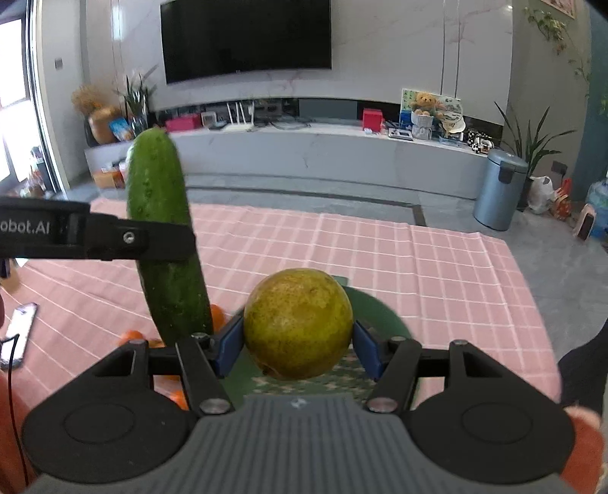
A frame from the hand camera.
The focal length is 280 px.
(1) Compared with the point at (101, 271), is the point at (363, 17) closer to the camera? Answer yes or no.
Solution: No
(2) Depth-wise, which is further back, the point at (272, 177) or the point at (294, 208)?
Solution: point at (272, 177)
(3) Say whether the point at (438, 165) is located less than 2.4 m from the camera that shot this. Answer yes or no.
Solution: Yes
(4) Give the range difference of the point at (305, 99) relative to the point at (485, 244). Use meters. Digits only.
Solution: 1.18
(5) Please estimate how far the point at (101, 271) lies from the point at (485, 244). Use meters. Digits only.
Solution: 0.77
